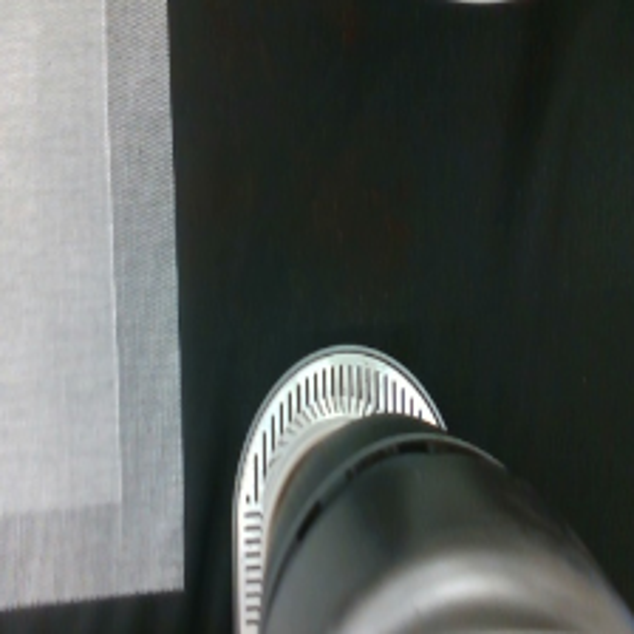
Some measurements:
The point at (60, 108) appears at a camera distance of 47 centimeters.
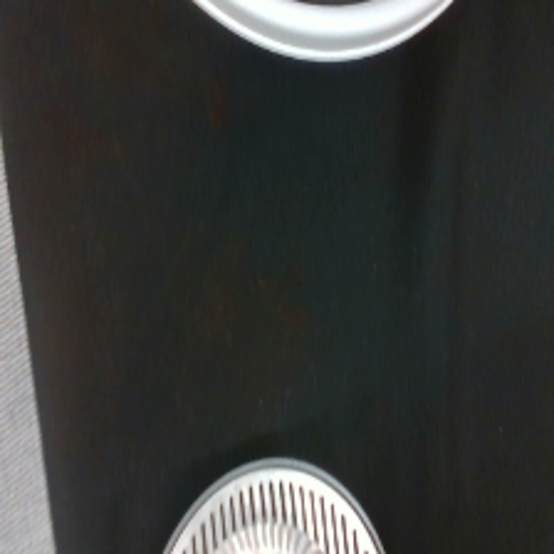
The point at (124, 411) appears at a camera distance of 36 centimeters.
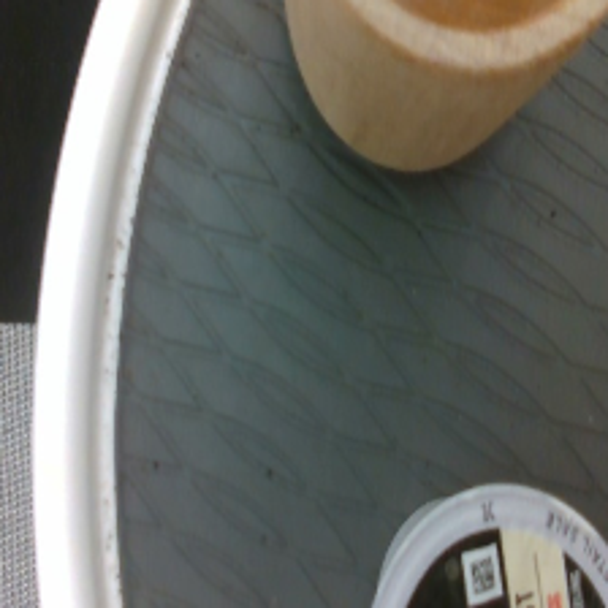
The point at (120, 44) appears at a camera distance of 15 centimeters.
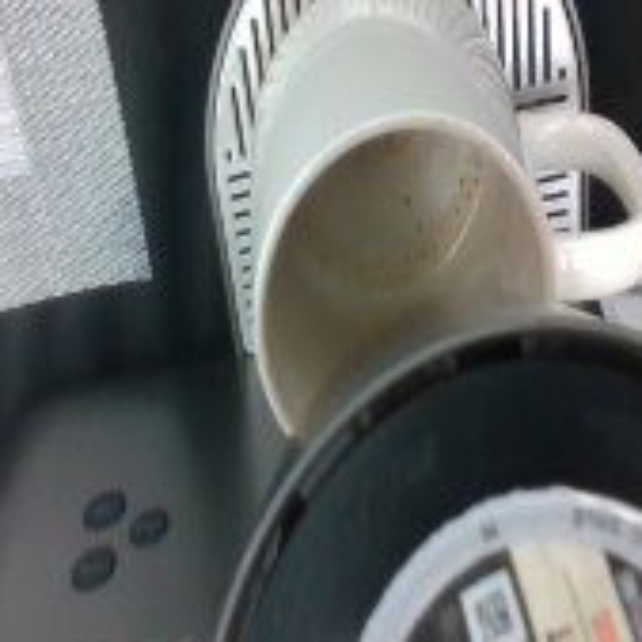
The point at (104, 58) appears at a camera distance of 38 centimeters.
